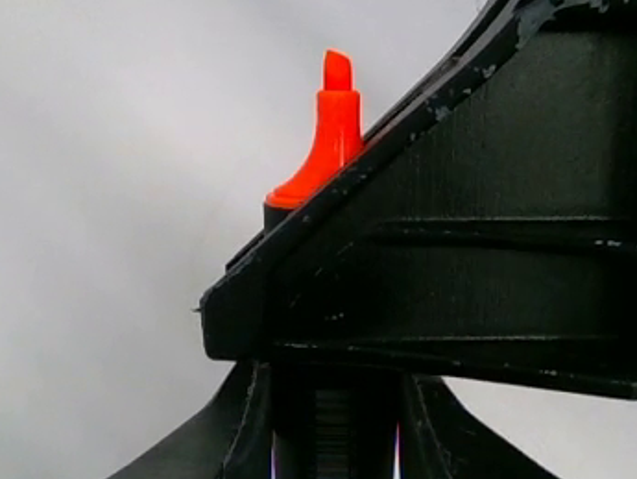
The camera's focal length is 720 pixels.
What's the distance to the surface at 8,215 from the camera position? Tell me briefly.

The camera is separated from the surface at 8,215 by 35.0 centimetres.

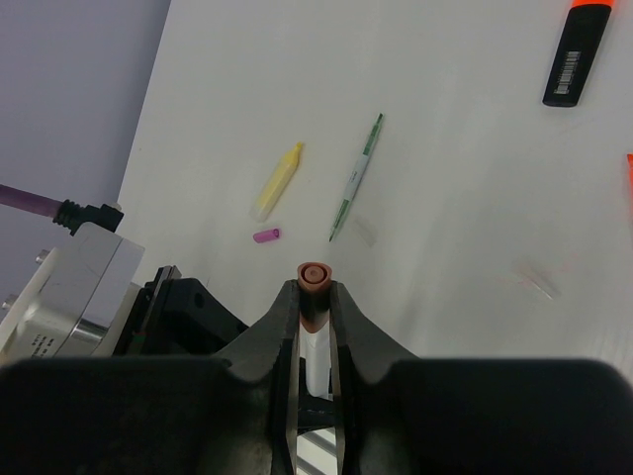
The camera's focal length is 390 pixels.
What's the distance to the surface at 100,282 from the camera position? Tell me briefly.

The camera is separated from the surface at 100,282 by 12.7 centimetres.

